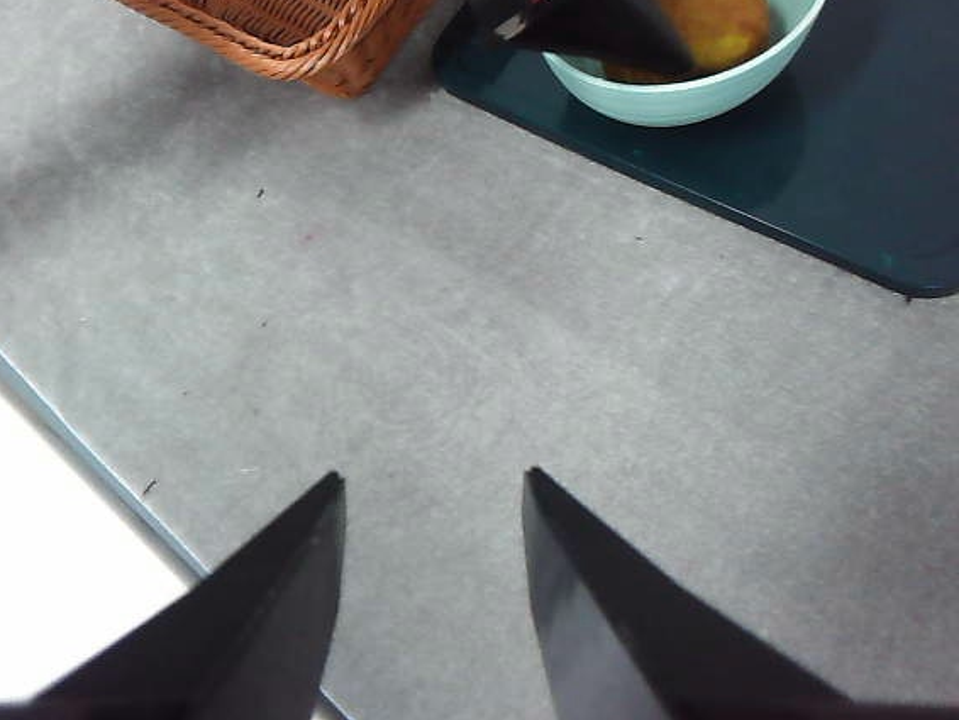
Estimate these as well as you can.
<question>Relative to the photo, should the plate @ (841, 163) be pushed down or up so it arrives at the golden oval fruit @ (705, 14)?</question>
<answer>up</answer>
<question>Straight-line distance from the fingertips of the gripper to the bowl @ (722, 87): greater than 100 millimetres?</question>
<answer>yep</answer>
<question>Which side of the jaws is the plate @ (841, 163) on in the picture, left or right?</question>
<answer>right</answer>
<question>To place the golden oval fruit @ (705, 14) at the horizontal centre of the image, should we move it left or right?</question>
<answer>left</answer>
